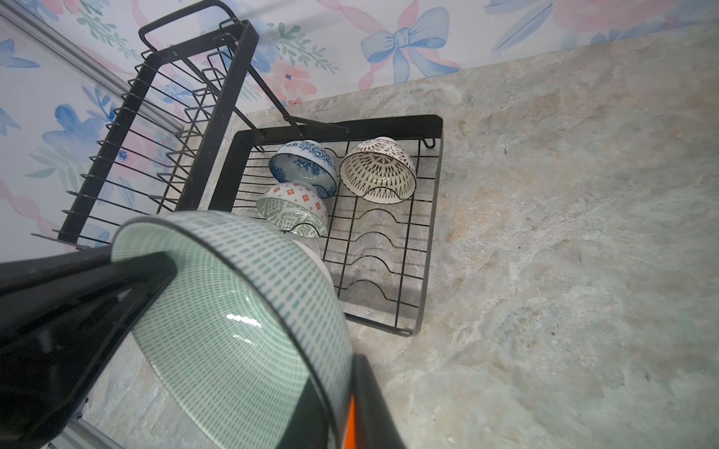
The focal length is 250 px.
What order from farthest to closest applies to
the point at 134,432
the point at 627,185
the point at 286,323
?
the point at 134,432 > the point at 627,185 > the point at 286,323

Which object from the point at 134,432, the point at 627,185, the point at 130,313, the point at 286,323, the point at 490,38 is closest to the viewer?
the point at 286,323

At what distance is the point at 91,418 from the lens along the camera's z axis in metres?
0.536

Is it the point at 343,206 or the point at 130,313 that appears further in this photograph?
the point at 343,206

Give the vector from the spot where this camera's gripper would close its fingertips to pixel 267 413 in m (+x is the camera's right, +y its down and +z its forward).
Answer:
(-0.036, 0.039, 0.033)

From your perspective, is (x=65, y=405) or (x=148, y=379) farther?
(x=148, y=379)

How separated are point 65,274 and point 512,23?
1.760 feet

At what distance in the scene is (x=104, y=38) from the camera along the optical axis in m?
0.530

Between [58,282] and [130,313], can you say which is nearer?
[58,282]

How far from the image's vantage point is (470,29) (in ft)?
1.271

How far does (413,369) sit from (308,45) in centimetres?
52.7

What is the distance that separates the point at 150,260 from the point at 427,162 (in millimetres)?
391

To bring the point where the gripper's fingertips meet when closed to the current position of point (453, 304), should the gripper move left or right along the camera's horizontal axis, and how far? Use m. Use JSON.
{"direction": "right", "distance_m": 0.153}

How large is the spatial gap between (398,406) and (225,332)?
287mm

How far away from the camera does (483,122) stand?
39.8 centimetres

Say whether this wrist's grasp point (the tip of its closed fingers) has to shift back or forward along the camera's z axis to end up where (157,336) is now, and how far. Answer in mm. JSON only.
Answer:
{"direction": "forward", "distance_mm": 33}

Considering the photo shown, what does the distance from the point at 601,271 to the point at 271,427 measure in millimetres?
378

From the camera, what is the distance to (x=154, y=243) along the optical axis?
0.103 meters

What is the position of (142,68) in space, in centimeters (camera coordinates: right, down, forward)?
(-27.7, -20.5, 35.3)

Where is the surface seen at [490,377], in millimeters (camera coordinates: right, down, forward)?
(180, 172, 301)

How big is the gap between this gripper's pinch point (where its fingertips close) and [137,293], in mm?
90

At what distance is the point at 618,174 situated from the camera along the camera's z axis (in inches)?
12.28

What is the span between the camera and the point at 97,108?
618 millimetres

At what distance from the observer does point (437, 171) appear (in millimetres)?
370

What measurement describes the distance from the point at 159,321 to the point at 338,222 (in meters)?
0.330

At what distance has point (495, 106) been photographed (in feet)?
1.309

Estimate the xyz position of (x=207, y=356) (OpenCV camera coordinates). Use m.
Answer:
(-0.072, 0.067, 0.136)
